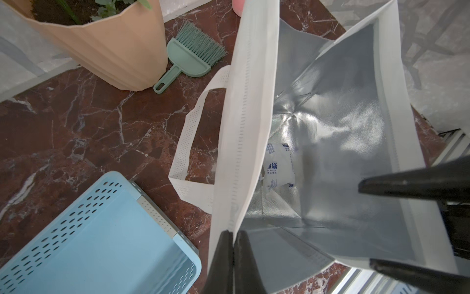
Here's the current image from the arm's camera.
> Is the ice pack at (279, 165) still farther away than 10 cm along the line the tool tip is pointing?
Yes.
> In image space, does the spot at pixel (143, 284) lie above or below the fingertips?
In the picture, the spot at pixel (143, 284) is below the fingertips.
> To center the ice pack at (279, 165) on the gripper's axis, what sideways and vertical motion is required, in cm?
You'd move 10.0 cm right and 10.9 cm down.
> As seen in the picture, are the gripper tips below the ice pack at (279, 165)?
Yes.
